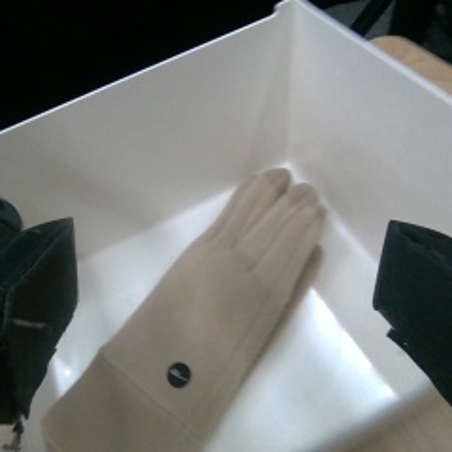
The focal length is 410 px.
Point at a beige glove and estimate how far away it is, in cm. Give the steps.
Pixel: (145, 402)
Edges: (151, 294), (247, 374)
Size in the image = sqrt((247 - 151)^2 + (374 - 294)^2) = 125 px
Actual size ≈ 8.1 cm
Depth = focal length * actual size / size in the image = 410 * 8.1 / 125 = 26.6 cm
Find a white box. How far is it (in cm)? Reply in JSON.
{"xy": [285, 96], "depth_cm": 30.4}
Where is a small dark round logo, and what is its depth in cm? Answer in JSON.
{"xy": [179, 373], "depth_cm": 25.2}
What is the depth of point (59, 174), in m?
0.271
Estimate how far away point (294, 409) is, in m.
0.248
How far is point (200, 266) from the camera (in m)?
0.280
